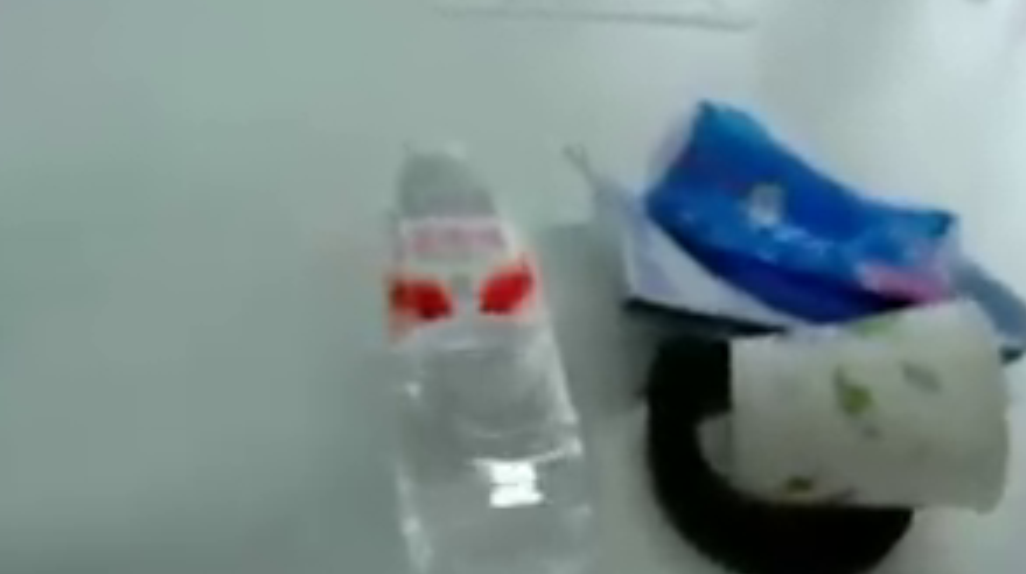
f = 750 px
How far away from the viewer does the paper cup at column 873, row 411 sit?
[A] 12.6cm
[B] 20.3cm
[B]

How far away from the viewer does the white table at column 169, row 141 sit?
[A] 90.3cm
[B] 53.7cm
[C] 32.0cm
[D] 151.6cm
[C]

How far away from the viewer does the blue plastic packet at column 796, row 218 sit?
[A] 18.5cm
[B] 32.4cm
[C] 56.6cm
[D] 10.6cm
[B]

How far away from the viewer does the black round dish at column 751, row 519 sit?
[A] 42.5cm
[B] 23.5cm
[B]

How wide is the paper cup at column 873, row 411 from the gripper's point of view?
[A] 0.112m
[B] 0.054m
[B]

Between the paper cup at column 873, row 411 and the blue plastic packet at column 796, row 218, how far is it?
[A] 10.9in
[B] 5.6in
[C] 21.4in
[B]

